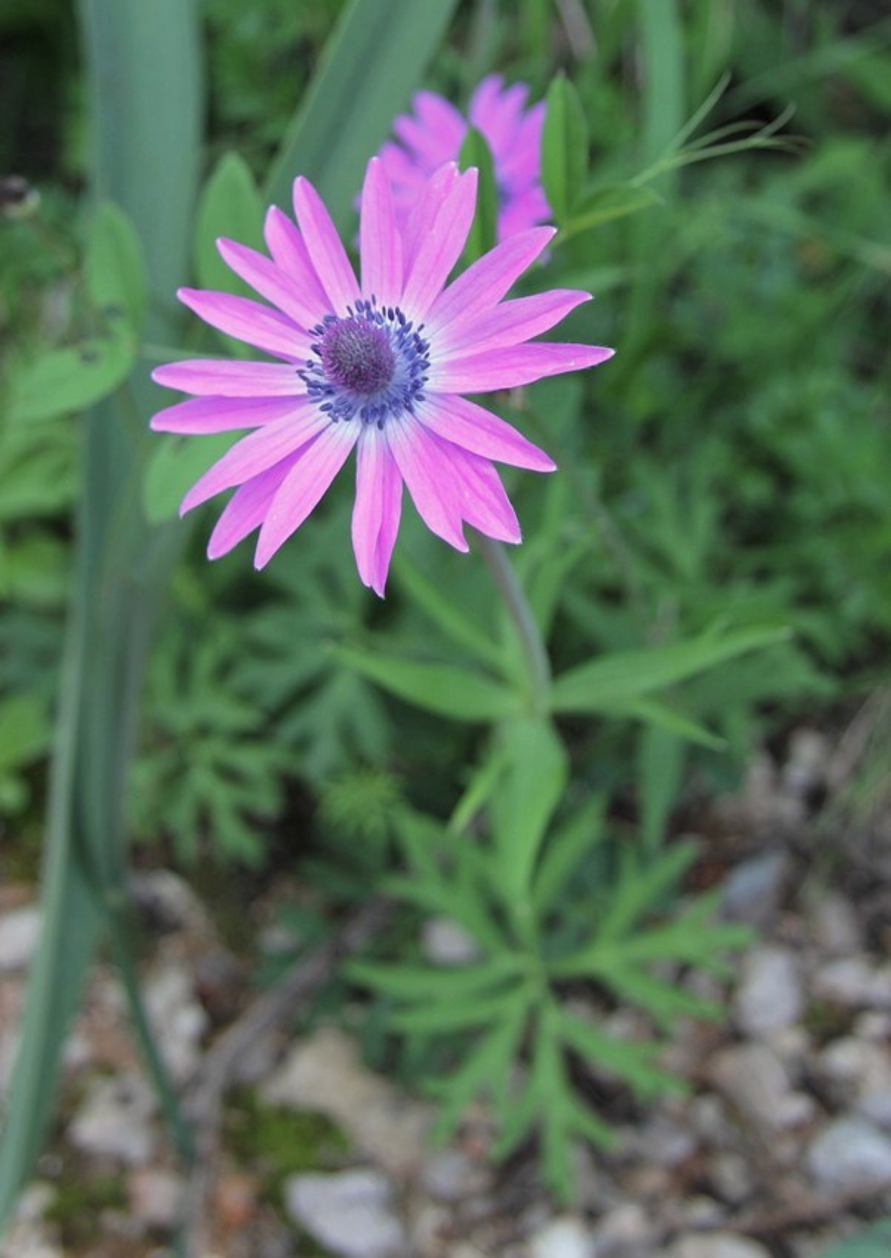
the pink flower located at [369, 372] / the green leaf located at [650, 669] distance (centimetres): 7.5
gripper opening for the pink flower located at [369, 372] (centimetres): 5.2
